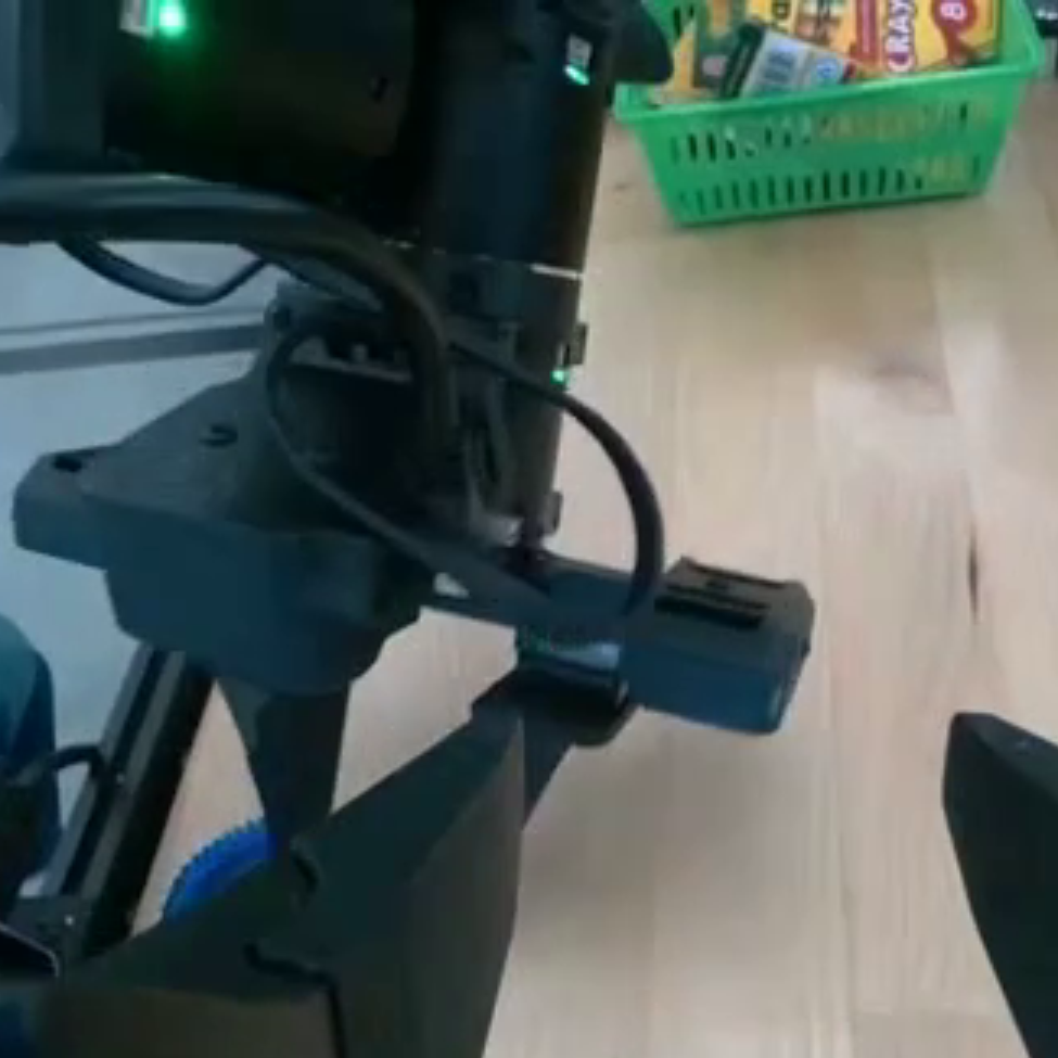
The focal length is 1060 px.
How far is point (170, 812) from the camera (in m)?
0.31
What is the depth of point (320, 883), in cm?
6.8
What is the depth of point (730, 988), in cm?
24.8
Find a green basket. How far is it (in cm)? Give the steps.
Pixel: (867, 144)
Opposite edges: (655, 175), (1022, 88)
Size in the image = √((1022 − 655)² + (175 − 88)²) = 377 px
Actual size ≈ 13.6 cm
Distance from the camera = focal length × actual size ÷ size in the image = 1060 × 13.6 ÷ 377 = 38.2 cm
